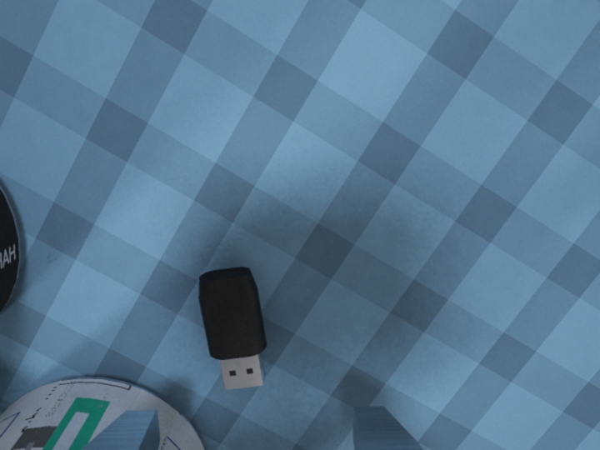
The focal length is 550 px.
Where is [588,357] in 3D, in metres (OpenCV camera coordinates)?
(0.093, 0.043, 0.176)

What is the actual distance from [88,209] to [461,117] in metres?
0.111

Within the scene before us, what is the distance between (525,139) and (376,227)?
49 millimetres

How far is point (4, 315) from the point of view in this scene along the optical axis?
0.170 metres

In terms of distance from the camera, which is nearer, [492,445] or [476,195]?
[476,195]

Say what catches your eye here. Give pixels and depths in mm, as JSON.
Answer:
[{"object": "plug", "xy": [233, 325], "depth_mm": 160}]

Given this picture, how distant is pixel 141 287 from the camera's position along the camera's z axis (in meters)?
0.168

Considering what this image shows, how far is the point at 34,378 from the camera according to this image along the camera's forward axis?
0.176m

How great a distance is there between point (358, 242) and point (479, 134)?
0.046 m

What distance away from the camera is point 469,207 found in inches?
6.35

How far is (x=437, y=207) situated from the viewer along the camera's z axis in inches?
6.35

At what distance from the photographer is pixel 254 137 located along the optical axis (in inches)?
6.11

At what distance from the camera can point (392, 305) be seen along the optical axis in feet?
0.558

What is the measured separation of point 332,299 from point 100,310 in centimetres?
7.2

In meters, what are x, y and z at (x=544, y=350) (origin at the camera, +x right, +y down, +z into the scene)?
(0.078, 0.040, 0.175)

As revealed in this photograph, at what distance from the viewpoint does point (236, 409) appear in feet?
0.590

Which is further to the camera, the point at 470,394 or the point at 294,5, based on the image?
the point at 470,394
